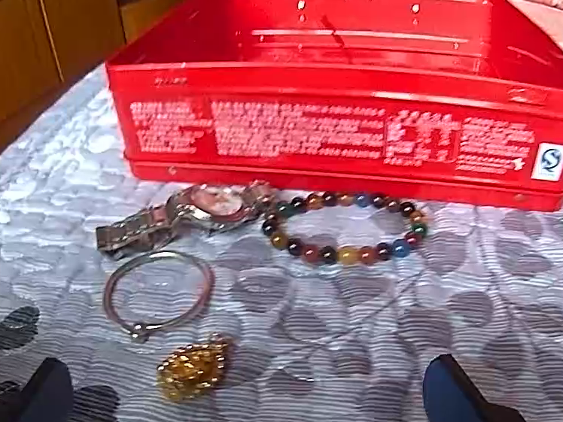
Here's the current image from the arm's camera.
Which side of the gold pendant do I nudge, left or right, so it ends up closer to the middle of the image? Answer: left
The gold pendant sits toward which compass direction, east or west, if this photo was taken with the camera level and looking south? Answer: east
